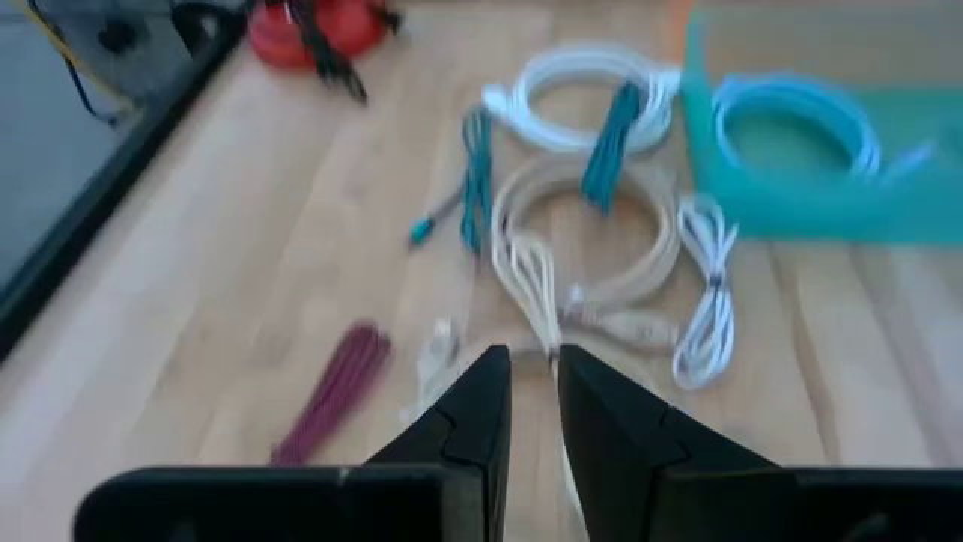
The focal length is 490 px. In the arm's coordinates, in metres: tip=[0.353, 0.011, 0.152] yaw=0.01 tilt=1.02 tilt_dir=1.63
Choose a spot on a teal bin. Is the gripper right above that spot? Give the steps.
Teal bin: at (884, 51)
Going straight down, the gripper lands at: (533, 518)
Offset right in the picture ≈ 0.287 m
Offset up in the picture ≈ 0.314 m
Picture right, in the arm's axes = (cos(yaw), sin(yaw)) = (cos(0.01), sin(0.01)) = (1.000, 0.010)
Picture up, in the arm's axes = (-sin(yaw), cos(yaw)) = (-0.010, 1.000)
Move = offset right * picture right + offset up * picture up = 0.287 * (1.000, 0.010) + 0.314 * (-0.010, 1.000) = (0.284, 0.317) m
New position = tip + move = (0.353, 0.011) + (0.284, 0.317) = (0.637, 0.328) m
Distance to move = sqrt(0.284^2 + 0.317^2) = 0.426 m
Lined up (within 0.02 m)? 0.426 >= 0.02, so no
